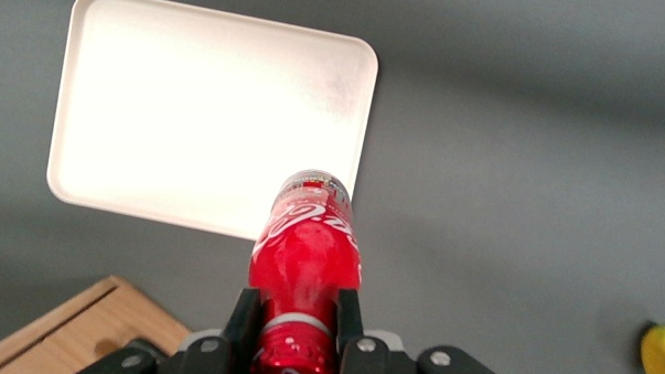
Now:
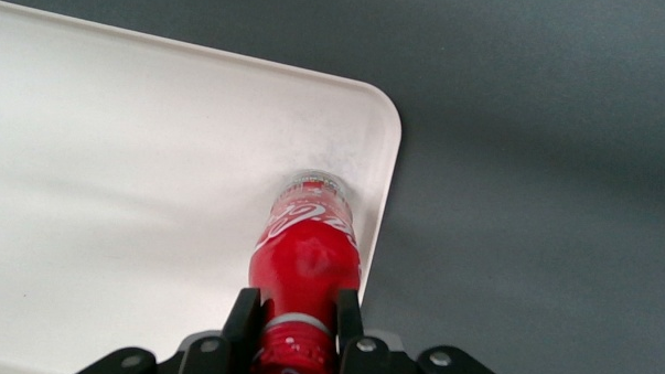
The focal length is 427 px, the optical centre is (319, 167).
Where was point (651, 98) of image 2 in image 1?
[522, 46]
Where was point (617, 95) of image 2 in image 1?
[503, 44]
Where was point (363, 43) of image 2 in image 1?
[355, 17]
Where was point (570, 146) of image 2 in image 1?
[477, 74]
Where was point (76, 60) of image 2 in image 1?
[190, 30]
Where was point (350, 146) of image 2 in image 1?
[348, 76]
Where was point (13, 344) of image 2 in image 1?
[153, 199]
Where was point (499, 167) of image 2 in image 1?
[435, 87]
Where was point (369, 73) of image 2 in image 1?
[359, 34]
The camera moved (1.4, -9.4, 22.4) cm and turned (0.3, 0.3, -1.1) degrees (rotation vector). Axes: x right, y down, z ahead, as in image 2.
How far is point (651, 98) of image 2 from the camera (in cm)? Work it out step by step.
In image 1: (522, 46)
Lens distortion: small
Corrected for the turn = (522, 46) rotated by (-0.3, -0.3, 1.1) degrees = (521, 53)
Disparity in x = 521 - 651 = -130 px
Pixels from centre = 521 - 319 = 202 px
Depth = (focal length * move right - pixels from centre * move ahead) / disparity = (427 * 1.4 - 202 * 22.4) / (-130) = (597.8 - 4524.8) / (-130) = -3927 / (-130) = 30.2 cm
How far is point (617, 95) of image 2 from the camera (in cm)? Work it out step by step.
In image 1: (503, 44)
Lens distortion: small
Corrected for the turn = (503, 44) rotated by (-0.3, -0.3, 1.1) degrees = (502, 50)
Disparity in x = 502 - 617 = -115 px
Pixels from centre = 502 - 319 = 183 px
Depth = (focal length * move right - pixels from centre * move ahead) / disparity = (427 * 1.4 - 183 * 22.4) / (-115) = (597.8 - 4099.2) / (-115) = -3501.4 / (-115) = 30.4 cm
